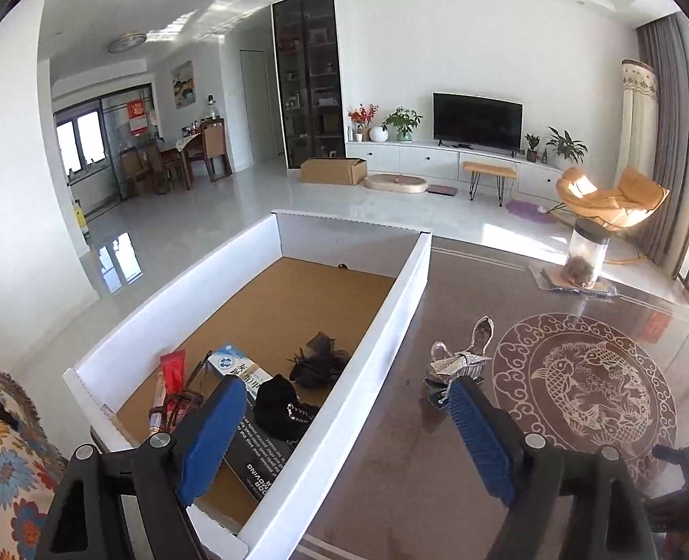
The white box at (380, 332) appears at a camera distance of 0.283 m.
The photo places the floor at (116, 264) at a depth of 2.043 m.
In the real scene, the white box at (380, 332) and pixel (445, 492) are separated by 0.179 m, point to point.
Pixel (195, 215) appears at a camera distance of 2.775 m.
